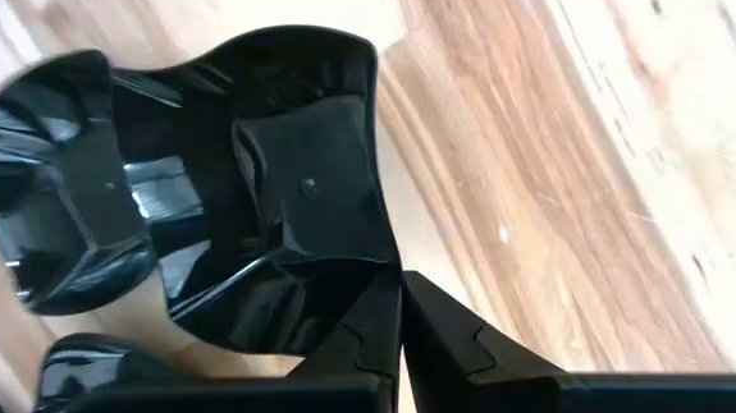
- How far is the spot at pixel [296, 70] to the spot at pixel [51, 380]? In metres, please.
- ~0.19 metres
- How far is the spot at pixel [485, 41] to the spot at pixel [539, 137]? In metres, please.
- ~0.04 metres
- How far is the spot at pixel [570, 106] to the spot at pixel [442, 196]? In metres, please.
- ~0.05 metres
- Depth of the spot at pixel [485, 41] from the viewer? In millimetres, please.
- ~134 millimetres
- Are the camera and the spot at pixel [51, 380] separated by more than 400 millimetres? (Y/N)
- N
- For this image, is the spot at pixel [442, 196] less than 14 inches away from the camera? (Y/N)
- Y
